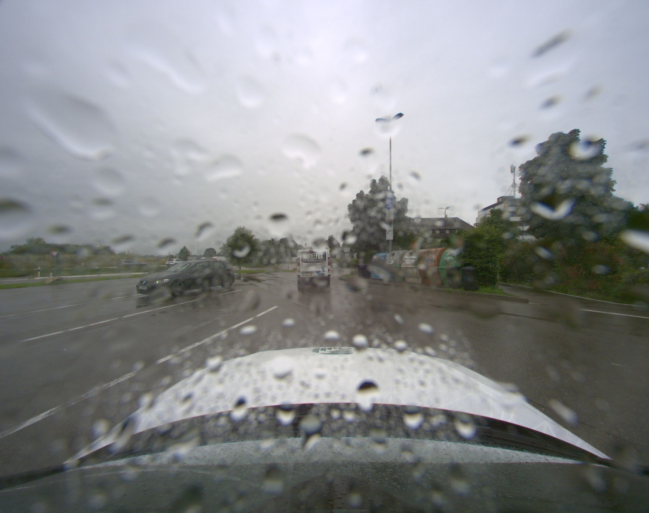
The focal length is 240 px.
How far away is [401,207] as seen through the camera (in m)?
18.8

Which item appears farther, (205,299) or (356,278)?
(356,278)

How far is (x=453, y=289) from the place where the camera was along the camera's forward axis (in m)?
9.61

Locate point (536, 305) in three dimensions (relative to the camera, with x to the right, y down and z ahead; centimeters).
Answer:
(590, 143, 691)

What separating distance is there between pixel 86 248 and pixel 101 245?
20.1 feet

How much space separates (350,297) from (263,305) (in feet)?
10.2

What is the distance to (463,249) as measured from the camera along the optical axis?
33.5 feet

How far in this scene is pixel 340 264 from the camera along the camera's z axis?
46.9 m

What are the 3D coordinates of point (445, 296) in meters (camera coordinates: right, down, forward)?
(4.25, 1.48, 8.85)

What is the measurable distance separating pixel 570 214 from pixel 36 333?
57.1ft

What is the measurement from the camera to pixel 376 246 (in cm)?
1842

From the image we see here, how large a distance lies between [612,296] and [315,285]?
11.0 m

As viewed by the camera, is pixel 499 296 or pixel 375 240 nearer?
pixel 499 296

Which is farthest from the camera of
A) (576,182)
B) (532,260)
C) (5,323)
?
(532,260)

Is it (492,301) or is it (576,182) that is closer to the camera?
(492,301)

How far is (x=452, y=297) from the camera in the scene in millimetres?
8440

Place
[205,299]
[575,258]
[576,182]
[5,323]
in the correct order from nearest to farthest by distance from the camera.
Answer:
[5,323]
[205,299]
[576,182]
[575,258]

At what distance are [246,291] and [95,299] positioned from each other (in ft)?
18.3

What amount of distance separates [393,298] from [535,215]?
27.7ft

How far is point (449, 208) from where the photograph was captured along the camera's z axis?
137 feet

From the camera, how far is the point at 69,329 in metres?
5.47

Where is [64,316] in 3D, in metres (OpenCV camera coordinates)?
(-7.22, 1.66, 6.64)

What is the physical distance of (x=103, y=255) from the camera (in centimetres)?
5605
